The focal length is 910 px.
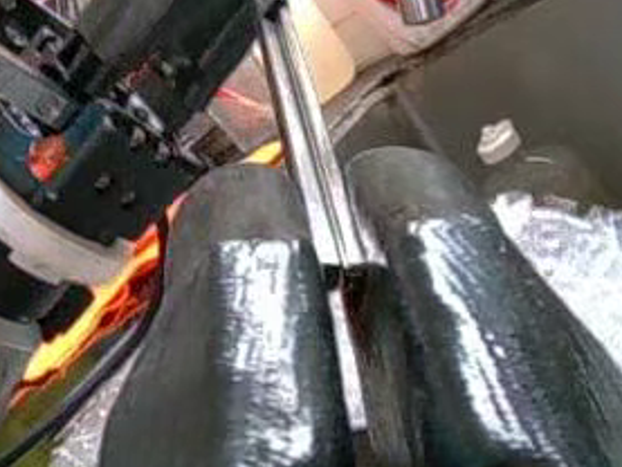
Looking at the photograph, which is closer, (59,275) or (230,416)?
(230,416)

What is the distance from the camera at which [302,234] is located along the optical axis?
0.254 ft

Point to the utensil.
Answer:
[290, 84]

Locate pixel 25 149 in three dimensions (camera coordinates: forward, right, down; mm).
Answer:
(230, -75, -22)

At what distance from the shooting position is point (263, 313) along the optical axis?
0.07m

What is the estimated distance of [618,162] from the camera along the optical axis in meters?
0.62

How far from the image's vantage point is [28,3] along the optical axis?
230 millimetres

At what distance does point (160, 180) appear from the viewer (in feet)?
0.80

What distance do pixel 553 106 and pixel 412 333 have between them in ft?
1.91

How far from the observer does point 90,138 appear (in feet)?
0.74

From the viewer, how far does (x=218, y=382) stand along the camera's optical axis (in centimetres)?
6.0

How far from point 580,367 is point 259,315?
23 mm

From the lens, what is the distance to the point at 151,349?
6.7 cm

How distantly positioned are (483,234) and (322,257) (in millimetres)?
14

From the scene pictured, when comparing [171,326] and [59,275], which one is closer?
[171,326]

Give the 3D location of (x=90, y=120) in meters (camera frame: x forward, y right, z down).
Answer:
(0.226, -0.056, -0.029)
